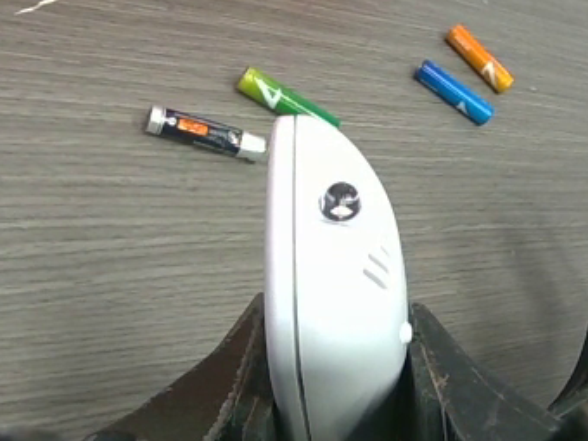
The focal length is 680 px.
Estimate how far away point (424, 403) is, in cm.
9.5
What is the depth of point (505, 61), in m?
0.383
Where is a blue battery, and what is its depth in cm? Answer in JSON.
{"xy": [431, 76], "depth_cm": 32.6}
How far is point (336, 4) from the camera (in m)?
0.326
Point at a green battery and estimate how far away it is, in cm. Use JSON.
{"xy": [268, 94], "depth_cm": 26.2}
